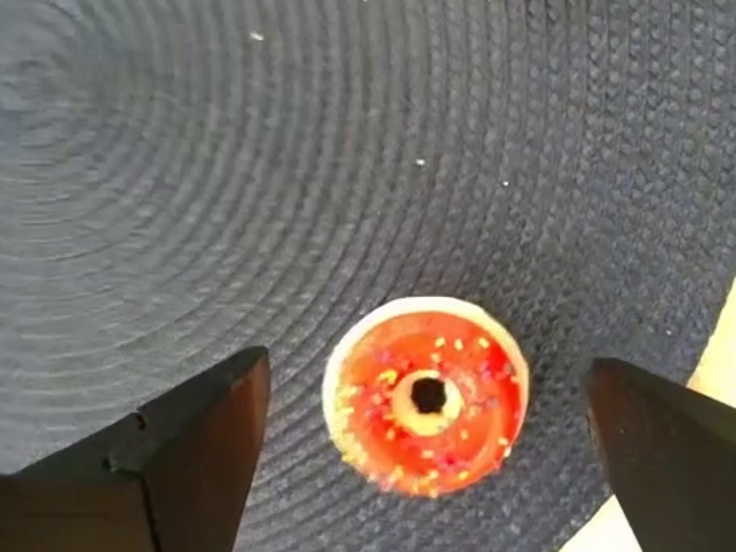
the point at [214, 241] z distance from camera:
142 mm
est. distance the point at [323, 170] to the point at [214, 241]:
35 mm
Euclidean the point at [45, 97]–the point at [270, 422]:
107 mm
